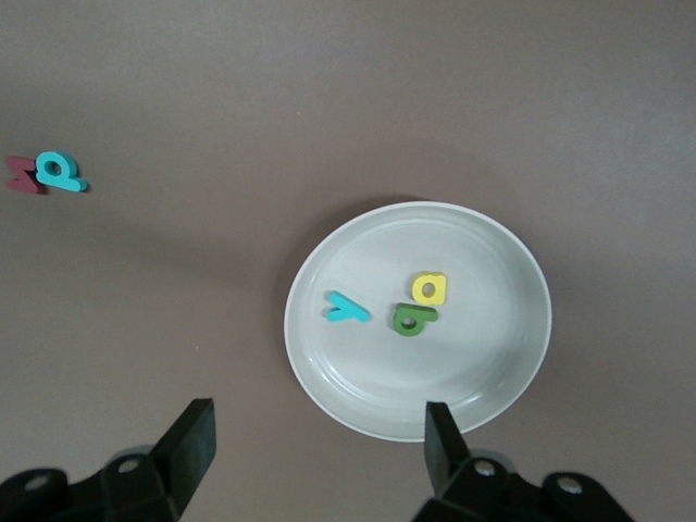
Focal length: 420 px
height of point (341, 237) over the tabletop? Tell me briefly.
Point (341, 237) is 1.9 centimetres above the tabletop.

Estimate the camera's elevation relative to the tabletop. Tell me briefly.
The camera is 30.8 centimetres above the tabletop.

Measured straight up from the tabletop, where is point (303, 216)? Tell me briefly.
Point (303, 216) is 0.0 centimetres above the tabletop.

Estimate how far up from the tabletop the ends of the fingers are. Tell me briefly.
The fingertips are 17.1 centimetres off the tabletop.

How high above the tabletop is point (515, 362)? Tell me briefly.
Point (515, 362) is 1.6 centimetres above the tabletop.

